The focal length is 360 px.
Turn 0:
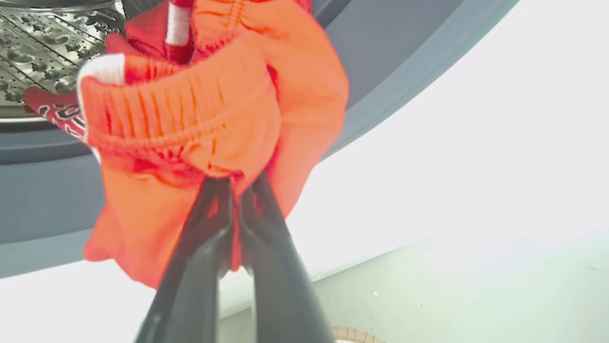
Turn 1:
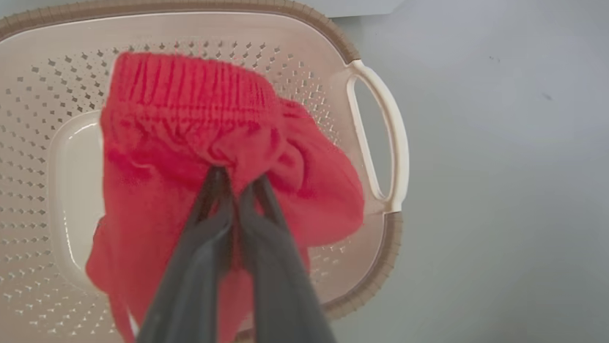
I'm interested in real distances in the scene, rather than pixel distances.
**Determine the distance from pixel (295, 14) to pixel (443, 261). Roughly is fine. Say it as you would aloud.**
thirty-four centimetres

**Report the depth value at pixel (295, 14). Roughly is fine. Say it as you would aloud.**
twenty-nine centimetres

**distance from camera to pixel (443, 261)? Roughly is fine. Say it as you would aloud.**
forty-six centimetres

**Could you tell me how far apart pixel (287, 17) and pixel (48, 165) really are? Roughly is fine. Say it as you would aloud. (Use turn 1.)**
twenty-four centimetres

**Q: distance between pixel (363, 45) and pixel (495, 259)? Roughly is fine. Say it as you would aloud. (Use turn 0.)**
forty-nine centimetres

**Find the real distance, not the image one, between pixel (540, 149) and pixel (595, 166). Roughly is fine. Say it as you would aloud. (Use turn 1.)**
nine centimetres

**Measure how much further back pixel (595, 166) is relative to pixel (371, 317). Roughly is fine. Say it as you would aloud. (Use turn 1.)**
thirteen centimetres

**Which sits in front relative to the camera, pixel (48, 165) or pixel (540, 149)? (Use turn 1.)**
pixel (48, 165)

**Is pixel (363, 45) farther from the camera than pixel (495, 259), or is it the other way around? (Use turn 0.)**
pixel (495, 259)

